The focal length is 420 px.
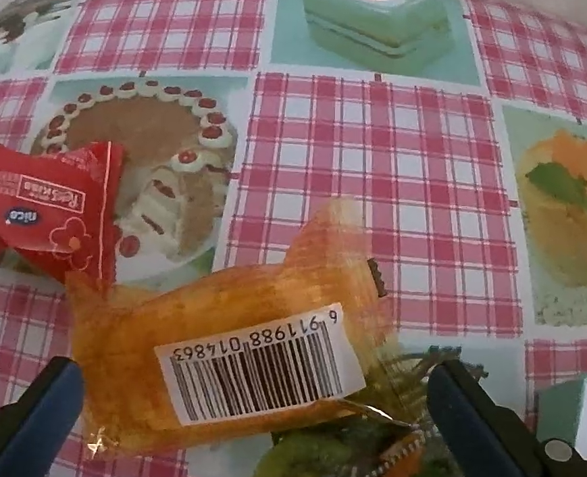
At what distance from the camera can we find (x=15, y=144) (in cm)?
19.0

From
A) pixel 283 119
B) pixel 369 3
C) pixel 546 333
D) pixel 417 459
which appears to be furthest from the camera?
pixel 369 3

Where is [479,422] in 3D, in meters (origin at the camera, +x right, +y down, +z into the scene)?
(0.042, 0.040, 0.078)

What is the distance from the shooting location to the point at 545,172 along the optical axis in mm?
182

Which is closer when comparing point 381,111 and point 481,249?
point 481,249

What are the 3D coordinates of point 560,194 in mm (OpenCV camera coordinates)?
(136, -22, 178)

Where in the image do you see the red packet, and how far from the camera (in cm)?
(22, 213), 12.7 cm

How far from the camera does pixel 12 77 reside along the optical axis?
0.206 m

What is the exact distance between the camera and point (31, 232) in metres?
0.127

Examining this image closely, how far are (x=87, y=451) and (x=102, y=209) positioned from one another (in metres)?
0.098

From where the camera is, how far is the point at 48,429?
76mm

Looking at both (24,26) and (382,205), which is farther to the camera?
(24,26)

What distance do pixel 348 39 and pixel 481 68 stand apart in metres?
0.078

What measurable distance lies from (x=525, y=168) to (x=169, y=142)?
175 millimetres

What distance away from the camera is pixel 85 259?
0.473ft

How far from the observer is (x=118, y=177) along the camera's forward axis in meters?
0.177

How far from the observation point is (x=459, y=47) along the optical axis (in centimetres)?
21.0

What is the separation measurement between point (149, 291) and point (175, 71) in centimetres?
12.1

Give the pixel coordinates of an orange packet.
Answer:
(228,344)
